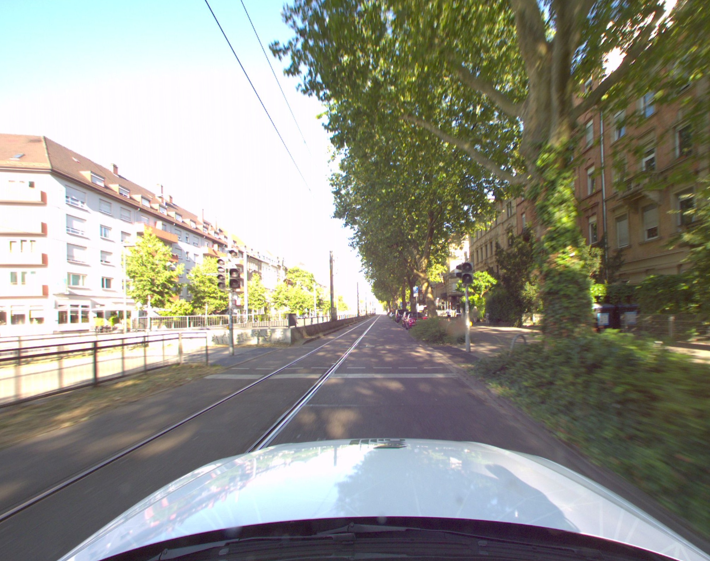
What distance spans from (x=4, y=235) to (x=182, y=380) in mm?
39509

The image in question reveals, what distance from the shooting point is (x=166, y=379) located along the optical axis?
23.4ft

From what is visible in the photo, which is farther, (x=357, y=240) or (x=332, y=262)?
(x=357, y=240)

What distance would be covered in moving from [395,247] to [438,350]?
1162 cm

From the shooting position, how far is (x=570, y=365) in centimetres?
446

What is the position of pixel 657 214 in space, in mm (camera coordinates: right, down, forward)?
(17062, -3676, 18705)

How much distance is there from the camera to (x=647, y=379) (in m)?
3.28

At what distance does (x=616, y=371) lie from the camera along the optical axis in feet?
12.3

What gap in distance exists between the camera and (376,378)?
6.96 meters

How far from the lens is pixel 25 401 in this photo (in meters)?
5.17

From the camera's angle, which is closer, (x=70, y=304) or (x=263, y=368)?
(x=263, y=368)

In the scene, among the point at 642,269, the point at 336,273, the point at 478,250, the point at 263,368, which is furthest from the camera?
the point at 478,250

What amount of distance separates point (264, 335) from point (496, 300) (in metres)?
18.0

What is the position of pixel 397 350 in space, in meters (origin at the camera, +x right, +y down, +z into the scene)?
(1.61, 2.58, 12.45)

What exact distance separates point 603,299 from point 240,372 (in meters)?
17.1

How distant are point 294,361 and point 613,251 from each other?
75.0 feet

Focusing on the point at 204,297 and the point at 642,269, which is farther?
the point at 204,297

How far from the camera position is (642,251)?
765 inches

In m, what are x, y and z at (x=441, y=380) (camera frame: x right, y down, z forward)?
(1.73, 1.97, 6.54)

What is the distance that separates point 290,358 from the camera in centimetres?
1074

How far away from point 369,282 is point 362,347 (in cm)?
6031

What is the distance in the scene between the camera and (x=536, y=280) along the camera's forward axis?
6424 millimetres

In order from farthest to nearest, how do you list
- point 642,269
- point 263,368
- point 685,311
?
point 642,269
point 685,311
point 263,368
